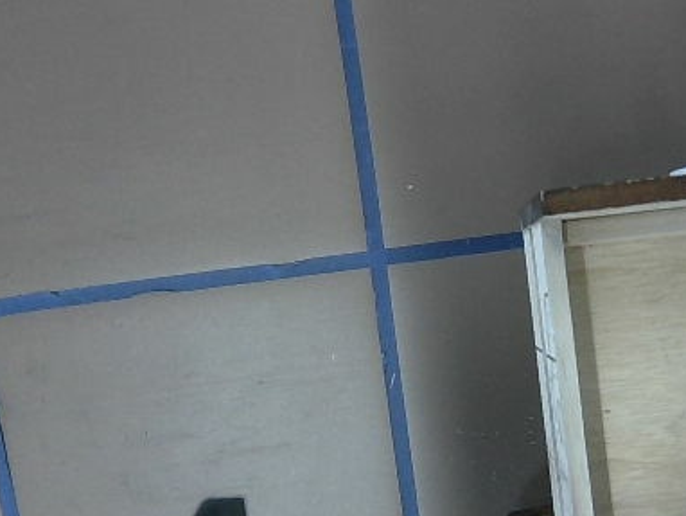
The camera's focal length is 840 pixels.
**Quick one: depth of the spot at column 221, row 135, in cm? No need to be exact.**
Relative to the camera, the spot at column 221, row 135 sits at a depth of 49 cm.

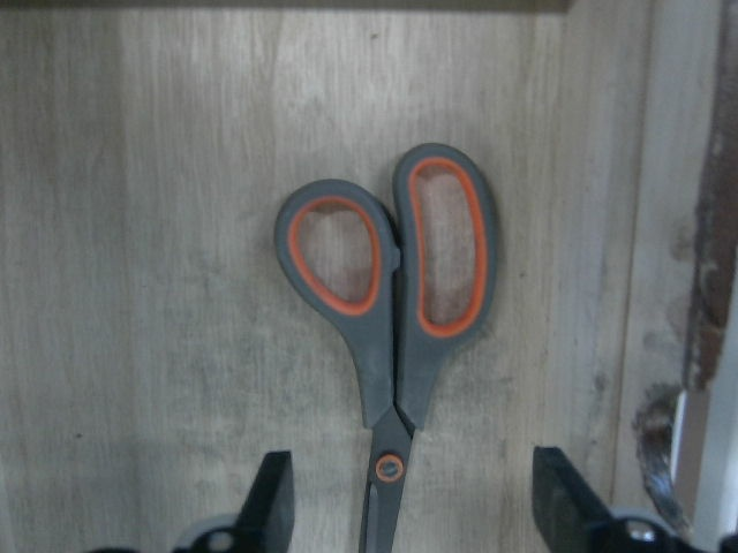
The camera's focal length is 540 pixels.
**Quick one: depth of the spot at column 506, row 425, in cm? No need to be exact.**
Relative to the camera, the spot at column 506, row 425 sits at a depth of 21 cm.

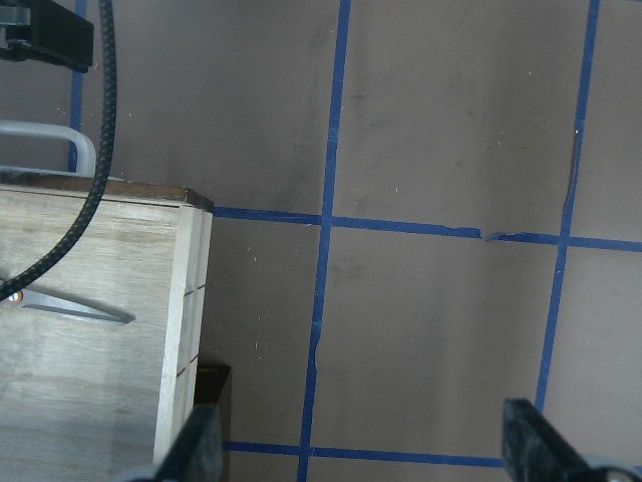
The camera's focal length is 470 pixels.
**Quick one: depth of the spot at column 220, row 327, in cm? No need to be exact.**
Relative to the camera, the spot at column 220, row 327 sits at a depth of 46 cm.

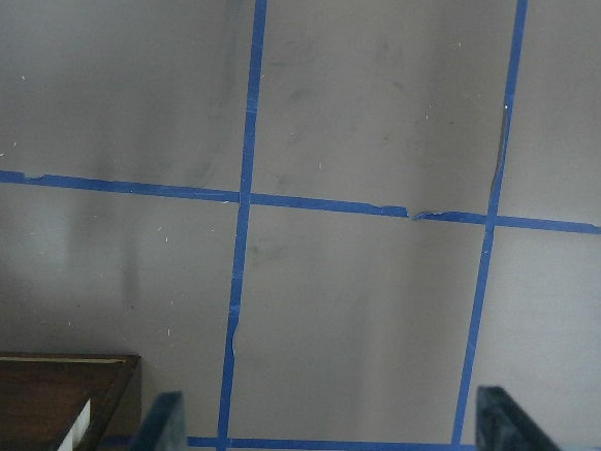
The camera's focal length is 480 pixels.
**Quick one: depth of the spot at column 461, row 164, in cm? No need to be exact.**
Relative to the camera, the spot at column 461, row 164 sits at a depth of 45 cm.

